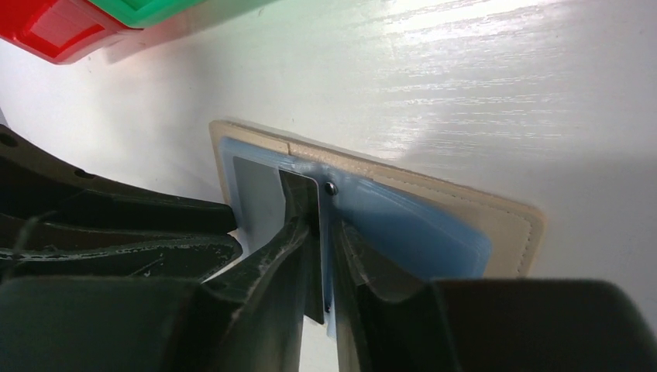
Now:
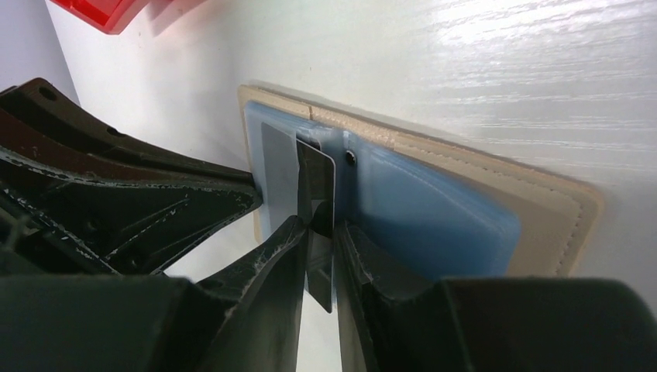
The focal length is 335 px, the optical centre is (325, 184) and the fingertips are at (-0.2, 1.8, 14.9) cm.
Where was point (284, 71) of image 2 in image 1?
[262, 112]
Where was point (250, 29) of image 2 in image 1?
[225, 73]
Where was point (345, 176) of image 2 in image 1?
[326, 204]
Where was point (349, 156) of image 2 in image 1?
[328, 187]
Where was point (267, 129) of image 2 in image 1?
[245, 164]
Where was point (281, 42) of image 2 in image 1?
[258, 87]
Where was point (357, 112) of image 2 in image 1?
[335, 149]
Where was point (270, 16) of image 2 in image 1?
[246, 64]
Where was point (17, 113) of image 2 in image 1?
out of view
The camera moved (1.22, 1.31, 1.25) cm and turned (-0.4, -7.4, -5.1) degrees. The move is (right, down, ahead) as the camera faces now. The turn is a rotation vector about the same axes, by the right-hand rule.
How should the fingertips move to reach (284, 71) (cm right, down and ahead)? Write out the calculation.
Same point in image 1: (262, 112)
Lens distortion: small
With the camera's turn undone = (262, 112) rotated by (0.4, 7.4, 5.1) degrees = (312, 107)
Disparity in y = 107 - 71 = 36 px
Pixels from centre = 107 - 184 = -77 px
Depth = (focal length * move down - pixels from centre * move ahead) / disparity = (335 * 1.31 - (-77) * 1.25) / 36 = (438.85 - (-96.25)) / 36 = 535.1 / 36 = 14.9 cm
Right of the camera = (x - centre x) * depth / focal length = (284 - 325) * 14.9 / 335 = -1.8 cm
Down from the camera = (y - centre y) * depth / focal length = (71 - 184) * 14.9 / 335 = -5.0 cm
Offset = (right, down, depth) - fingertips = (-1.8, -5.0, 14.9) - (-0.2, 1.8, 14.9) = (-1.6, -6.8, 0.0) cm
Between the fingers? no
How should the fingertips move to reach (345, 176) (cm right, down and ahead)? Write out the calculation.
Same point in image 1: (326, 204)
Lens distortion: small
With the camera's turn undone = (326, 204) rotated by (0.4, 7.4, 5.1) degrees = (368, 204)
Disparity in y = 204 - 176 = 28 px
Pixels from centre = 204 - 184 = 20 px
Depth = (focal length * move down - pixels from centre * move ahead) / disparity = (335 * 1.31 - 20 * 1.25) / 28 = (438.85 - 25) / 28 = 413.85 / 28 = 14.8 cm
Right of the camera = (x - centre x) * depth / focal length = (345 - 325) * 14.8 / 335 = 0.9 cm
Down from the camera = (y - centre y) * depth / focal length = (176 - 184) * 14.8 / 335 = -0.4 cm
Offset = (right, down, depth) - fingertips = (0.9, -0.4, 14.8) - (-0.2, 1.8, 14.9) = (1.1, -2.2, -0.1) cm
Between the fingers? no
